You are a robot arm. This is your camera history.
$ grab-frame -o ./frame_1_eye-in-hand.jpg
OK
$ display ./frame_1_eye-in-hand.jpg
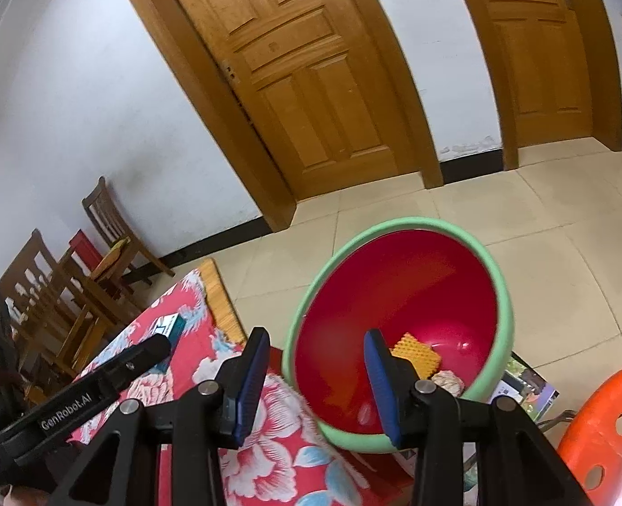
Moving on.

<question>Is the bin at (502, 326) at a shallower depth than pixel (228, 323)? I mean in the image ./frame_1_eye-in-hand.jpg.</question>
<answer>yes</answer>
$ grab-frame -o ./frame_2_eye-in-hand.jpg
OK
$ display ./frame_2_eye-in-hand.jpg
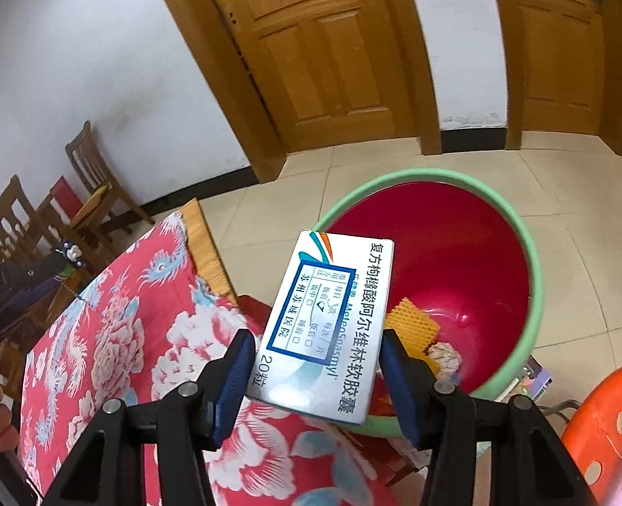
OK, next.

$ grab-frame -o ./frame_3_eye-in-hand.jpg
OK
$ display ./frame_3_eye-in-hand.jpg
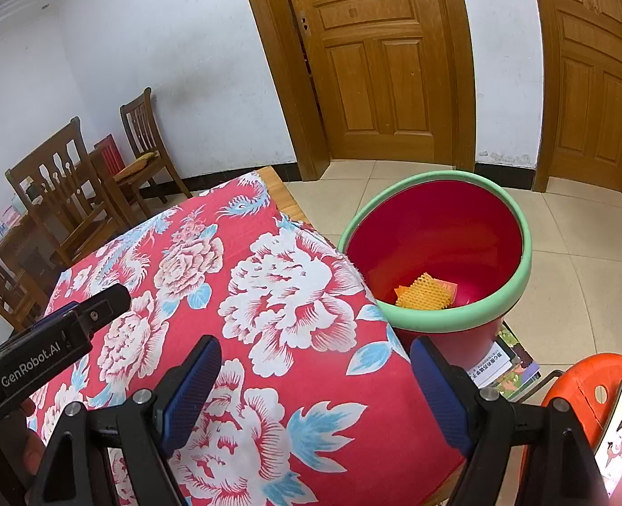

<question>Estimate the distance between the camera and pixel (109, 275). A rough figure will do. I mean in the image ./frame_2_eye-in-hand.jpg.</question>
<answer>372 millimetres.</answer>
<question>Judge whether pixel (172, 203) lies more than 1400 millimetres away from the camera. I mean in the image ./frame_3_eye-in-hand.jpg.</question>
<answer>yes</answer>
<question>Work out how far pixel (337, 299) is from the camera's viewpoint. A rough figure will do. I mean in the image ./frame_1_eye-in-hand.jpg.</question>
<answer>365 millimetres, roughly.</answer>
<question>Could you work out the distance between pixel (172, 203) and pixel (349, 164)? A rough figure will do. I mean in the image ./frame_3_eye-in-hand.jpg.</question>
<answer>Around 1369 millimetres.</answer>
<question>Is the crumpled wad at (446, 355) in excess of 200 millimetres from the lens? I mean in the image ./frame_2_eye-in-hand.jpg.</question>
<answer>yes</answer>
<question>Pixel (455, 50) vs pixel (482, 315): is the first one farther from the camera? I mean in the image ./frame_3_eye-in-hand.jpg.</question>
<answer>yes</answer>
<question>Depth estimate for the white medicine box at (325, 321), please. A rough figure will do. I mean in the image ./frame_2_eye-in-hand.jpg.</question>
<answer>The depth is 111 millimetres.</answer>
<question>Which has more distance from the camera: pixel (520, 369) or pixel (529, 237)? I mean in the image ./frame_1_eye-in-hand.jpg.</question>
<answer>Probably pixel (529, 237).</answer>
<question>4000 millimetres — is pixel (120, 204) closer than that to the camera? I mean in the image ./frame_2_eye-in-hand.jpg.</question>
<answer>yes</answer>
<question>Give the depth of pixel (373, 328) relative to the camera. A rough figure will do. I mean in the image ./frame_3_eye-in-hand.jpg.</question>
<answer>About 210 millimetres from the camera.</answer>
